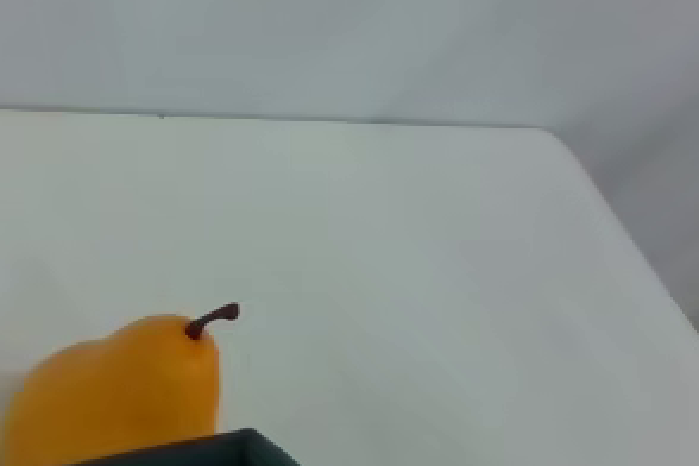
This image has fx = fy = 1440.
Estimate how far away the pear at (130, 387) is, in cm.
46.7
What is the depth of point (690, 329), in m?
0.856
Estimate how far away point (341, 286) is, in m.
0.653
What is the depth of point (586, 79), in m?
0.844
